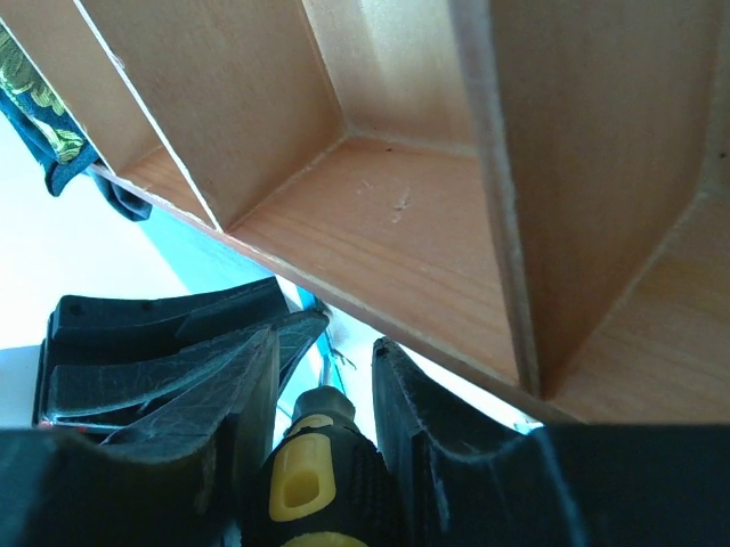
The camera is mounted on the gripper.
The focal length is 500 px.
Input: Which of these is closer to the viewer: pixel 209,471 or pixel 140,174?
Output: The nearer to the camera, of pixel 209,471 and pixel 140,174, is pixel 209,471.
Input: Which is closer: pixel 229,239, pixel 622,235?
Output: From the camera's viewpoint, the closer of pixel 229,239 and pixel 622,235 is pixel 622,235.
Input: Which is more close to camera, pixel 238,76 or pixel 213,499?
Output: Weighing pixel 238,76 against pixel 213,499 for camera distance, the nearer is pixel 213,499.
Input: Need depth of pixel 410,344 from the camera.
Output: Pixel 410,344 is at a depth of 8.2 centimeters.
